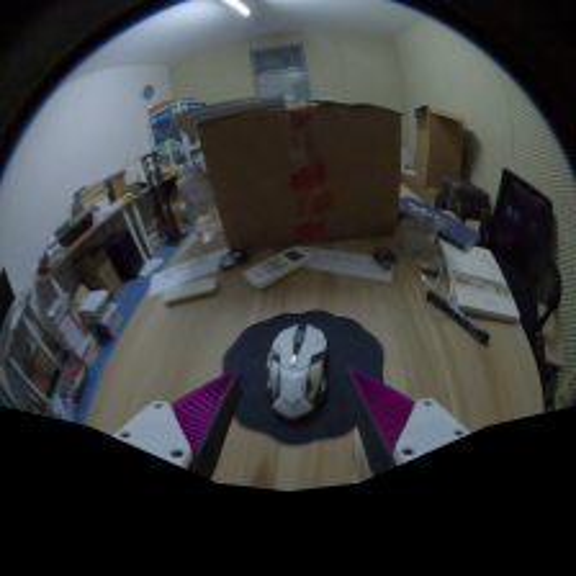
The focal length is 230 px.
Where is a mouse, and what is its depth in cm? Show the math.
Position in the image: (297, 358)
Endpoints: (268, 371), (325, 371)
Size in pixels = 325 - 268 = 57 px
Physical size ≈ 6.4 cm
Distance = focal length × physical size / size in pixels = 230 × 6.4 / 57 = 25.8 cm
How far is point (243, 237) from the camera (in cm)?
49.6
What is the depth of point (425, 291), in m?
0.353
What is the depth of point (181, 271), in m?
0.501
